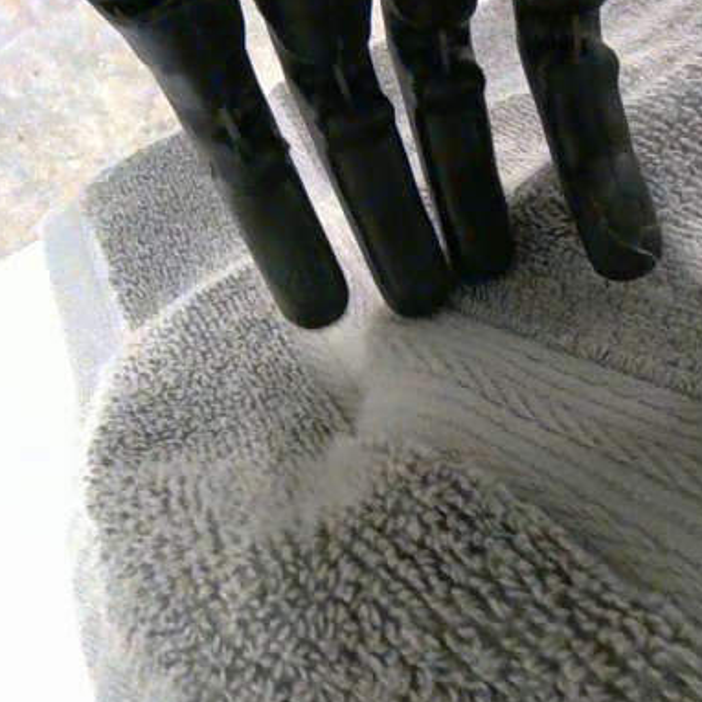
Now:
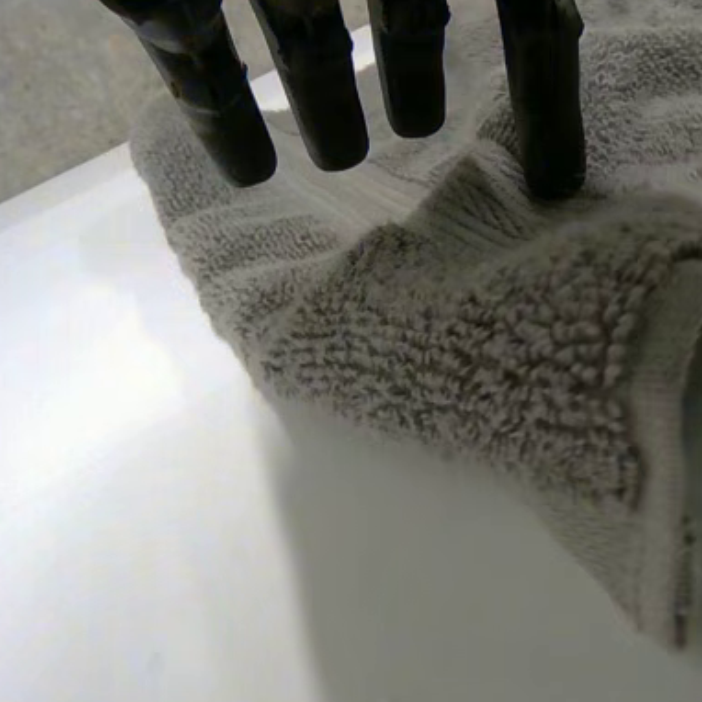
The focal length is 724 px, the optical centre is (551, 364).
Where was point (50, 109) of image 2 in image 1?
[46, 160]
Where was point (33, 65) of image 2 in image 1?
[26, 114]
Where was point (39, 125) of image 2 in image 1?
[34, 179]
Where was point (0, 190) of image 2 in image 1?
out of view
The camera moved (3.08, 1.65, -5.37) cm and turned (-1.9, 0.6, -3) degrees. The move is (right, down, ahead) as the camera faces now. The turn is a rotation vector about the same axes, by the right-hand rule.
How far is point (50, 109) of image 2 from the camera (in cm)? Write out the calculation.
Match in image 1: (46, 160)
Lens distortion: small
Without the rotation = (46, 160) rotated by (1.9, -0.6, 3) degrees = (41, 105)
Parallax in x = 41 - 50 = -9 px, too small to triangulate
Depth by eye ~ 59.1 cm
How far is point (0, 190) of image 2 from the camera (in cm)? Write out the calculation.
Match in image 1: out of view, so can't triangulate
Depth by eye ~ 59.9 cm
